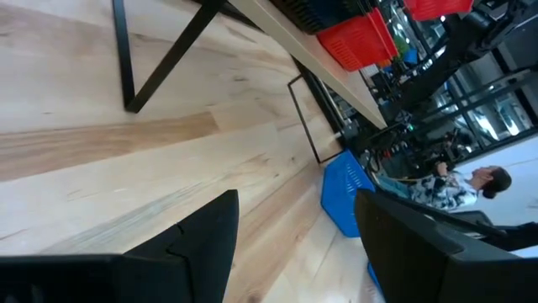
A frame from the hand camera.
Should the gripper be moved down or up in the picture so that it moves away from the shelf board at x=299, y=43? down
Hey, quick one: is the blue basket at x=337, y=202 or the red basket at x=357, y=42 closer to the gripper's fingertips? red basket
Is the blue basket at x=337, y=202 closer to the camera than the shelf board at x=299, y=43? Answer closer if so, farther if not. farther
